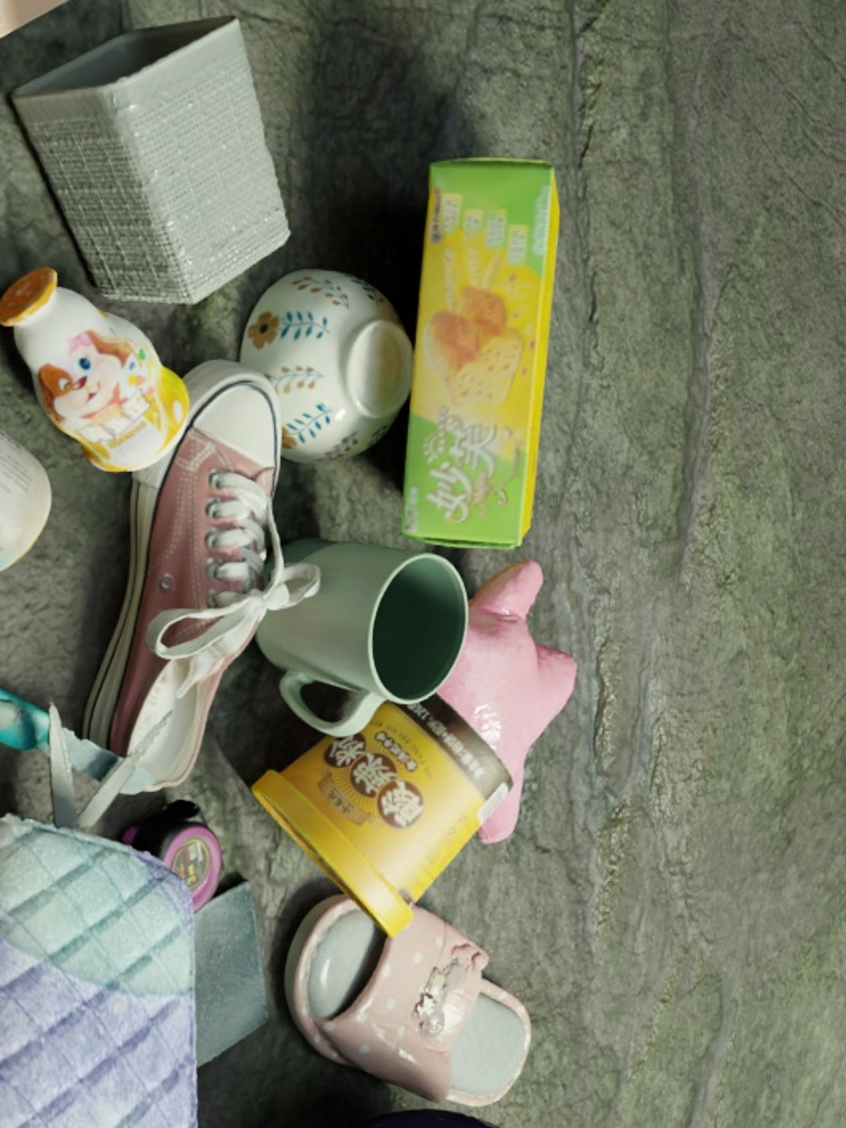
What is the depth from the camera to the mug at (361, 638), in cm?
83.9
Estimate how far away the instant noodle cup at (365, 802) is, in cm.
85.4
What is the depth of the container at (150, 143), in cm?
72.4
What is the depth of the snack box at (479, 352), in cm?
86.2
